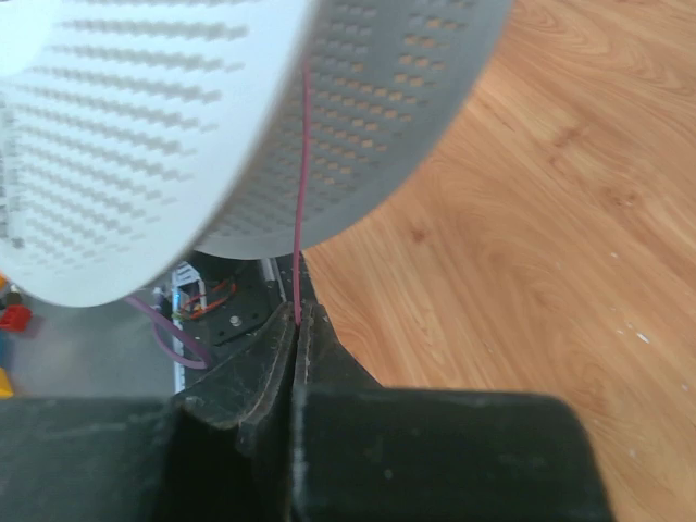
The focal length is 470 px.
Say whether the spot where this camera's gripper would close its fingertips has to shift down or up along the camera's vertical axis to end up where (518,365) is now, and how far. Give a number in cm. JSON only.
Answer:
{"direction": "down", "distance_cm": 6.0}

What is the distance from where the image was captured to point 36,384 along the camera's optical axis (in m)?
0.540

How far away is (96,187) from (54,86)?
2.2 centimetres

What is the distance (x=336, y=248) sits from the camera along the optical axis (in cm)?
48.7

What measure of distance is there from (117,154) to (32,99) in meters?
0.033

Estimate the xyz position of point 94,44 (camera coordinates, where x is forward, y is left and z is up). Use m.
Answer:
(0.076, 0.043, 0.037)

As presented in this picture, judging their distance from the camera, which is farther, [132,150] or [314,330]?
[314,330]

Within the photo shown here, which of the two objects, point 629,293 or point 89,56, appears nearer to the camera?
point 89,56

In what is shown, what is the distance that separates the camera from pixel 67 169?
8.9cm

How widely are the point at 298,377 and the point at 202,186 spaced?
39mm

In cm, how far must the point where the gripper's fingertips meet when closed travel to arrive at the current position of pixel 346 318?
28.7

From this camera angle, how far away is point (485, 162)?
1.562 ft

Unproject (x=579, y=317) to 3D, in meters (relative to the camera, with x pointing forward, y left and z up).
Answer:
(0.355, -0.169, -0.041)

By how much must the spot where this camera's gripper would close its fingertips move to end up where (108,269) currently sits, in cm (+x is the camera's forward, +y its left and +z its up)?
(-5.9, 3.1, 1.5)

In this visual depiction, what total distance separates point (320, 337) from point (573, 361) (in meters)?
0.288

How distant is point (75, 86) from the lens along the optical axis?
3.22 inches

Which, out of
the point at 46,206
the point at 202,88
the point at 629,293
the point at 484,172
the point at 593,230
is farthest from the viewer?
the point at 484,172

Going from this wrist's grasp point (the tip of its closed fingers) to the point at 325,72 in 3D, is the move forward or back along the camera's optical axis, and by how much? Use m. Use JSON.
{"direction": "back", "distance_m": 0.022}

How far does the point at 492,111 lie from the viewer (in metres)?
0.513

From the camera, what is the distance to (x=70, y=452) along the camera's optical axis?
30 millimetres

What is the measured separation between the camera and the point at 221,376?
0.086 metres

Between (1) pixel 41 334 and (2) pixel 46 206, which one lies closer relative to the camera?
(2) pixel 46 206

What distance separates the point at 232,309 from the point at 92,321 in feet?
0.716

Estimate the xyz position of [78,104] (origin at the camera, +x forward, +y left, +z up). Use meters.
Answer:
(0.082, 0.050, 0.029)

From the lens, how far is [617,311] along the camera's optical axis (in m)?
0.348

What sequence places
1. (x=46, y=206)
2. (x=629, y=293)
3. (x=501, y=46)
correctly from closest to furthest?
(x=46, y=206), (x=629, y=293), (x=501, y=46)
